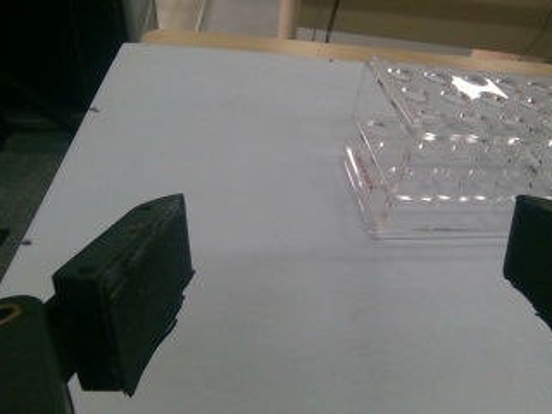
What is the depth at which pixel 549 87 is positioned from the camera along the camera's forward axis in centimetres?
22.2

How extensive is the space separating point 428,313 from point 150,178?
173mm

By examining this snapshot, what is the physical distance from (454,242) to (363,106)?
105 millimetres

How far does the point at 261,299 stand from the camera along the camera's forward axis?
0.18 m

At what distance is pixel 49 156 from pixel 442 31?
155.6 cm

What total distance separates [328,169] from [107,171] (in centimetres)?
13.8

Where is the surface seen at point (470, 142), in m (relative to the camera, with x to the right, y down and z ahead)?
(0.093, -0.031, 0.172)

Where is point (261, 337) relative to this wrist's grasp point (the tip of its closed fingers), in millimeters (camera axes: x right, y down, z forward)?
(-26, 54, 53)

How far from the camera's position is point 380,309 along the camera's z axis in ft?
0.58

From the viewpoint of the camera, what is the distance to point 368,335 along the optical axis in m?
0.17

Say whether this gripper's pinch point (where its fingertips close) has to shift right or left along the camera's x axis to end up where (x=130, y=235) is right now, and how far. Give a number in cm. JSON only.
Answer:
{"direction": "left", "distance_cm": 4.9}

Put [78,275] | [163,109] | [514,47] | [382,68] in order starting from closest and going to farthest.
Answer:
[78,275], [382,68], [163,109], [514,47]

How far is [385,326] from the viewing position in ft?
0.56

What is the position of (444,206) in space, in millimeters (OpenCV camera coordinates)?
(105, -1, 224)

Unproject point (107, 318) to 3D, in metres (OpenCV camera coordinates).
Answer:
(-0.028, 0.019, 0.066)

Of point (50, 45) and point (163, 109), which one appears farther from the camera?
point (50, 45)

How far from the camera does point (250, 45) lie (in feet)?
1.45

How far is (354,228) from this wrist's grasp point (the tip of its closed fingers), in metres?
0.11

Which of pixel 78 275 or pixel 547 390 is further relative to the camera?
pixel 547 390

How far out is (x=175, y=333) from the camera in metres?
0.16

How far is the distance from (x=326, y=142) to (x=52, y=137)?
139.4 cm

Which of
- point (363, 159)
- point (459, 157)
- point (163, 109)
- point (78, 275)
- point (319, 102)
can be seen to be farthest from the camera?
point (319, 102)

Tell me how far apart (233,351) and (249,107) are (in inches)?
7.91

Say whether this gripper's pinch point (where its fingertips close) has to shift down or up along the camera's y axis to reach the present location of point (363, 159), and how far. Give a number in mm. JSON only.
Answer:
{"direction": "up", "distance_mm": 35}

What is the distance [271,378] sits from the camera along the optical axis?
15.1cm

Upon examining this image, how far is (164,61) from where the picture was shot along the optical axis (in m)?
0.35

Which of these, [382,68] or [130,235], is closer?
[130,235]
